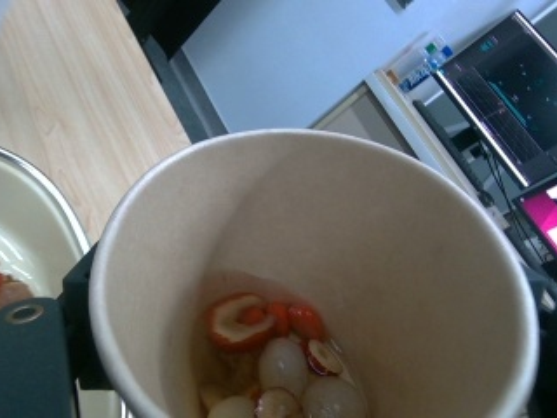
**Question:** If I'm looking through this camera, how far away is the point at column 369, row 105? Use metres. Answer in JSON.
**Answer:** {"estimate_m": 1.384}

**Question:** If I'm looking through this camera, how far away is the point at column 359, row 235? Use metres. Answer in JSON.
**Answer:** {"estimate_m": 0.105}

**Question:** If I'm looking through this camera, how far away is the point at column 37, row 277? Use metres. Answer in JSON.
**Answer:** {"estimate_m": 0.145}

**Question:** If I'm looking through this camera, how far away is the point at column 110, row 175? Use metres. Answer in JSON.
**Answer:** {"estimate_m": 0.349}

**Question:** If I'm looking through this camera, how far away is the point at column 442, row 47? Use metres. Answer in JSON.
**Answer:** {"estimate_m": 1.378}

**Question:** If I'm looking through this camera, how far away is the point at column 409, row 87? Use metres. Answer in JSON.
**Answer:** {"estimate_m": 1.453}

